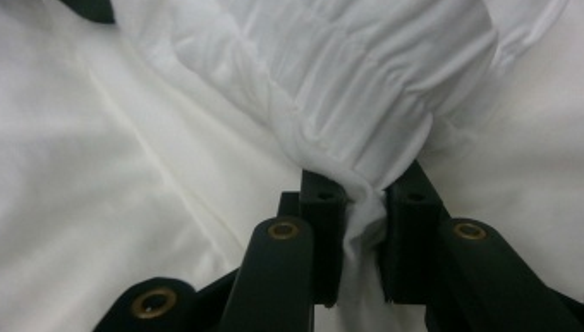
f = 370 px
> What is the distance between the fabric located at x=361, y=215 and pixel x=248, y=196, measured point to point?
approx. 4.6 centimetres
> Please tell me the depth of the fabric located at x=361, y=215 as seen from the camera.
approx. 8.6 centimetres
> Based on this photo, what's the distance between pixel x=552, y=176 and pixel x=7, y=114?
approx. 20.5 centimetres
> What's the range from the camera to pixel x=529, y=217?
approx. 11.9 centimetres
> From the viewpoint of this shot, is pixel x=552, y=176 under 30 centimetres away? Return a boolean.
true
